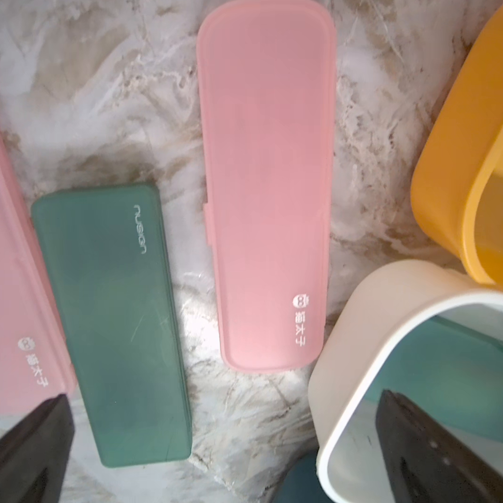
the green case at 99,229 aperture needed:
69 mm.
